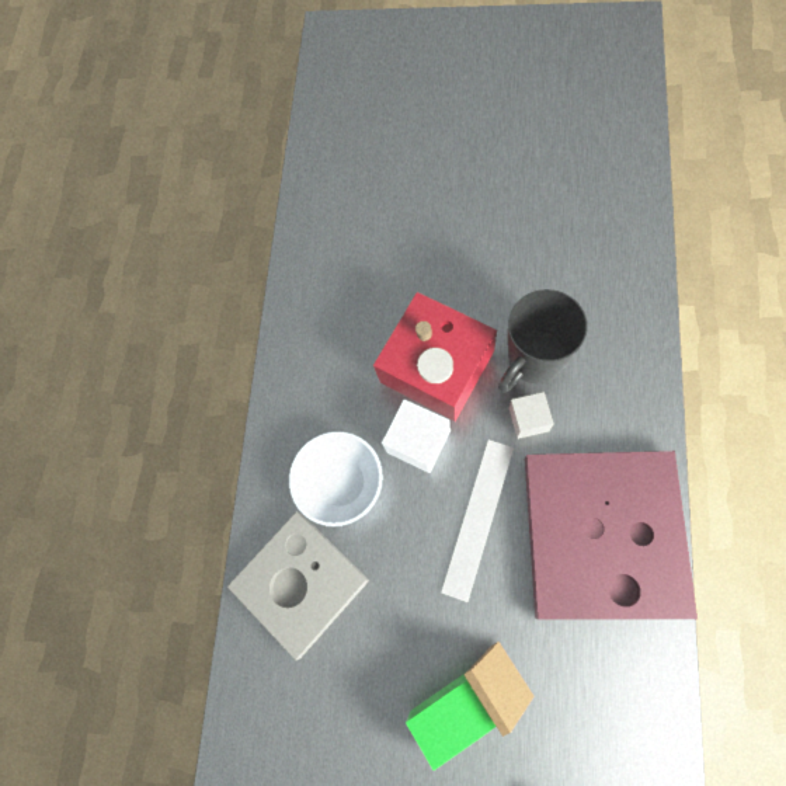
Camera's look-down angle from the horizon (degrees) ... 72
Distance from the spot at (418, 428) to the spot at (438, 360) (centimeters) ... 7.9
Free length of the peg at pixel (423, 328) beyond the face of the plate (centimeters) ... 1.6
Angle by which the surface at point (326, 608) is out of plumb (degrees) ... 89
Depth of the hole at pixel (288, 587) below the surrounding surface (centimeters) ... 1.4
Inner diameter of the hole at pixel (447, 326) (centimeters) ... 1.4
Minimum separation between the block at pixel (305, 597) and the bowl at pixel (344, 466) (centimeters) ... 0.8
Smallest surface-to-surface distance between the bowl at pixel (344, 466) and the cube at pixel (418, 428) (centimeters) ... 1.2
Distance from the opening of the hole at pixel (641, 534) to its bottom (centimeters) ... 1.2
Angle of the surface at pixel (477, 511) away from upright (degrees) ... 90
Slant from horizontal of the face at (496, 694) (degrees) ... 61
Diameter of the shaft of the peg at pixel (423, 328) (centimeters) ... 1.7
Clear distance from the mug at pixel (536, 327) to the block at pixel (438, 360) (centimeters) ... 1.2
